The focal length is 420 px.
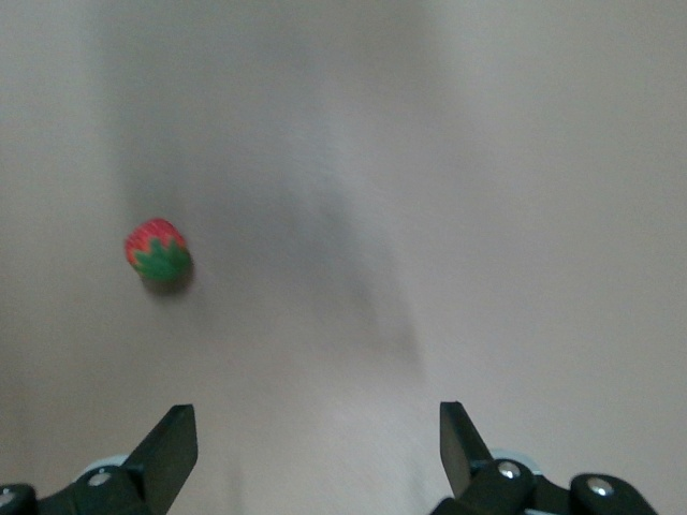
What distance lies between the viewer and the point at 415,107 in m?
0.257

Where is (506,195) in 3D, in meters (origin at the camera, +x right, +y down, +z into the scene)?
(0.096, -0.038, 0.250)

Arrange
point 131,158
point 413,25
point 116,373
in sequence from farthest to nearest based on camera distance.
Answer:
point 413,25 → point 131,158 → point 116,373

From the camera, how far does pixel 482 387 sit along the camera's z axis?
229mm

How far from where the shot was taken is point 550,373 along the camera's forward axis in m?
0.231

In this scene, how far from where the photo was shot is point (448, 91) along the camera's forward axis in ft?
0.853

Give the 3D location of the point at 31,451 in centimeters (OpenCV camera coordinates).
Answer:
(-16.5, 10.1, 21.6)

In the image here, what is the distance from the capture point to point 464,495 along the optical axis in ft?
0.298

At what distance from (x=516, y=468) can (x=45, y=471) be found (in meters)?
0.235

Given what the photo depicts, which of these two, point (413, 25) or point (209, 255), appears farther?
point (413, 25)

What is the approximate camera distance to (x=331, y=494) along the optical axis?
216 mm

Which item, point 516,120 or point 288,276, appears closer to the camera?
point 288,276

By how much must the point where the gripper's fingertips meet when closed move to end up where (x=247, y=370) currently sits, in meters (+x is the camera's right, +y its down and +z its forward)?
(-0.043, 0.001, 0.063)

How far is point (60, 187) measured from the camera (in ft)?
0.792

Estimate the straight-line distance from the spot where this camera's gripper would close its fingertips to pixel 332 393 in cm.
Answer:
6.4

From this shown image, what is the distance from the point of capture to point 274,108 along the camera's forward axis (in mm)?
254

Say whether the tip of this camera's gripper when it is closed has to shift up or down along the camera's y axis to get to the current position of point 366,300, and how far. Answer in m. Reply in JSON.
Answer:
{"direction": "up", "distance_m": 0.036}

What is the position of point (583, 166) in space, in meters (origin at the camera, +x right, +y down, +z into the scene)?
(0.147, -0.057, 0.255)

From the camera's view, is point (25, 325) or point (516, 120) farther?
point (516, 120)

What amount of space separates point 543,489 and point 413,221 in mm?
164

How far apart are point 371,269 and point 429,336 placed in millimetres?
50

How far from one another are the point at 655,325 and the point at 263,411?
0.749 ft

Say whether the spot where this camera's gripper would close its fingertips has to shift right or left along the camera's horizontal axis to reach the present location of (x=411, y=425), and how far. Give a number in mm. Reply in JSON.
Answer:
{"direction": "right", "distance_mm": 46}

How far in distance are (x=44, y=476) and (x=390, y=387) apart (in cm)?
18.6

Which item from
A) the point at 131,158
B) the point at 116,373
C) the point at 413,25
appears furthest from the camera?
the point at 413,25

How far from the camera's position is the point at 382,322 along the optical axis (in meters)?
0.234

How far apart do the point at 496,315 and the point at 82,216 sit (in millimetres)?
246
